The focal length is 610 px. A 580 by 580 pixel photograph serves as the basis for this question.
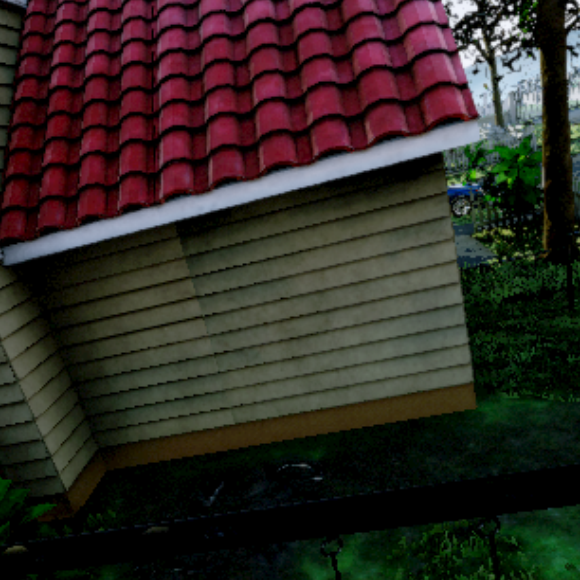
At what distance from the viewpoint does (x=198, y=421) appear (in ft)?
25.5

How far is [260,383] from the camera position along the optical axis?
298 inches

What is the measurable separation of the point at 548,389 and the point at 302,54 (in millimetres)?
4806

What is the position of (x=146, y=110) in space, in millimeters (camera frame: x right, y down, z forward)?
(-1685, -2010, 7336)

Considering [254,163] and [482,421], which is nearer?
[254,163]

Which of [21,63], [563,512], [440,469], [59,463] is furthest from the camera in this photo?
[21,63]

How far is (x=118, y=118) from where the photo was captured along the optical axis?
741 centimetres

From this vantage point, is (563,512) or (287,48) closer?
(563,512)

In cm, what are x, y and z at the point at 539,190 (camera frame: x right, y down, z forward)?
(590, -222, 1553)

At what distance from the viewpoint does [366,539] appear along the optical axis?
545 cm

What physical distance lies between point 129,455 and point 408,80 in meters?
5.68

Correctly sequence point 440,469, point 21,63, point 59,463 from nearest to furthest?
point 440,469
point 59,463
point 21,63

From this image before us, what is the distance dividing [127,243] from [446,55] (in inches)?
155

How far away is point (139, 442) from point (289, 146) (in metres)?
4.31

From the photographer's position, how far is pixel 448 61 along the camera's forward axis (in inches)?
259

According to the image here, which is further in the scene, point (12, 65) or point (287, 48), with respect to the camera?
point (12, 65)

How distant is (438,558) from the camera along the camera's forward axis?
494 centimetres

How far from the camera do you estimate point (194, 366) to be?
24.9 feet

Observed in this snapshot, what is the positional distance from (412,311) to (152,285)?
3.10 metres

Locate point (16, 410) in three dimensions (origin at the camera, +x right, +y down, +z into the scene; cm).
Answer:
(-318, 141, 669)

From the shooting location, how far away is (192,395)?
767 cm

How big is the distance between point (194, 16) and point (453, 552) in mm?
6843

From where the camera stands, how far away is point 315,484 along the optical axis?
6561 mm
